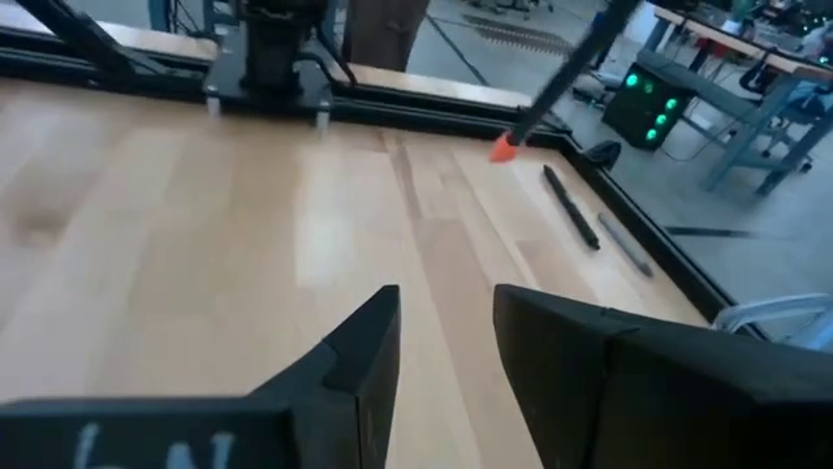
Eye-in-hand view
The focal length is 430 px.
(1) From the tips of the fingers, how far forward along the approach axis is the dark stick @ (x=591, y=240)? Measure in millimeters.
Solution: 281
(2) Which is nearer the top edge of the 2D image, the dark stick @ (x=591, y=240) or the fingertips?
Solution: the dark stick @ (x=591, y=240)
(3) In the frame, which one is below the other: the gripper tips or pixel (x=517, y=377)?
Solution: pixel (x=517, y=377)
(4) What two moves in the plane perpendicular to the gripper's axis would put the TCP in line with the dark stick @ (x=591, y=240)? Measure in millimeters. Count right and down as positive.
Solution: (153, 94)
